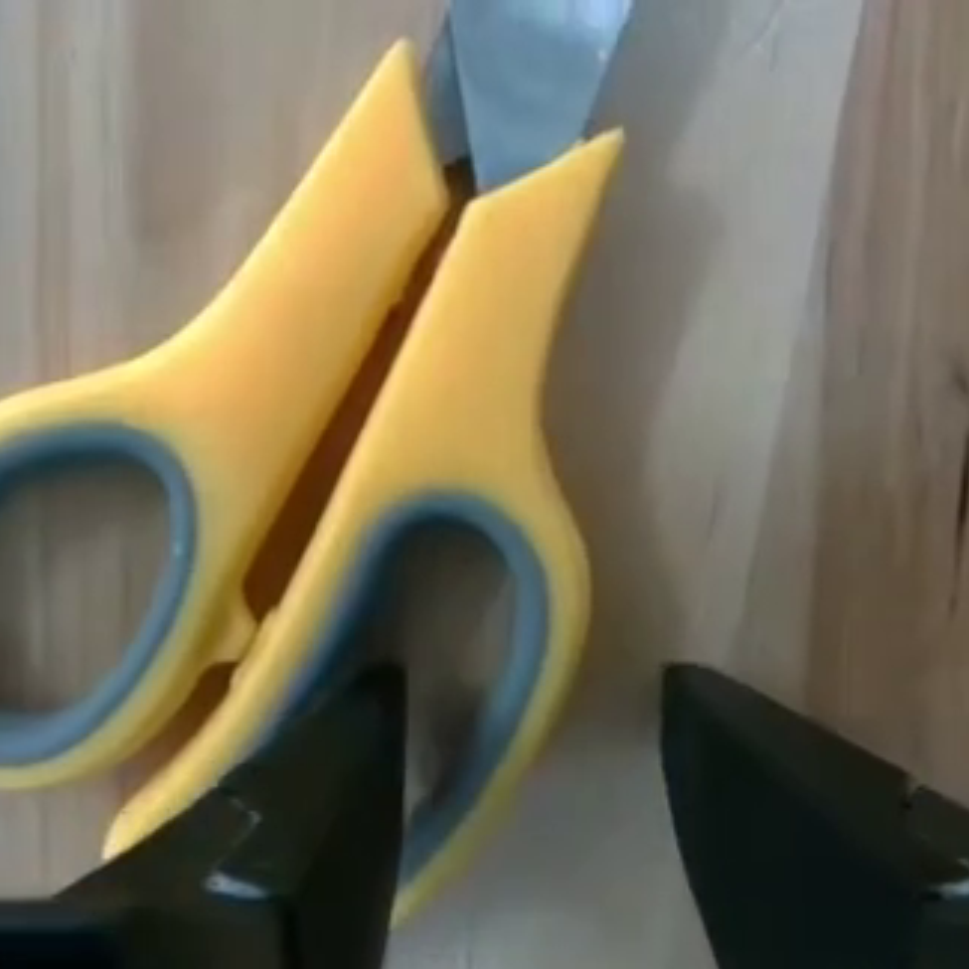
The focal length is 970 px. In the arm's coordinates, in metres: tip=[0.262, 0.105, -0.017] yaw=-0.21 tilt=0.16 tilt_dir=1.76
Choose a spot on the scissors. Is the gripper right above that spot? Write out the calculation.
Scissors: pixel (213, 406)
Where the gripper would land: (551, 712)
Error right in the picture: about -0.034 m
Error up in the picture: about 0.036 m
Picture right, in the arm's axes = (cos(yaw), sin(yaw)) = (cos(-0.21), sin(-0.21)) = (0.978, -0.208)
Picture up, in the arm's axes = (-sin(yaw), cos(yaw)) = (0.208, 0.978)
Move = error right * picture right + error up * picture up = -0.034 * (0.978, -0.208) + 0.036 * (0.208, 0.978) = (-0.026, 0.042) m
Goal = tip + move = (0.262, 0.105) + (-0.026, 0.042) = (0.236, 0.147) m
Length of the move = sqrt((-0.026)^2 + 0.042^2) = 0.049 m
Lined up (within 0.02 m)? 0.049 >= 0.02, so no
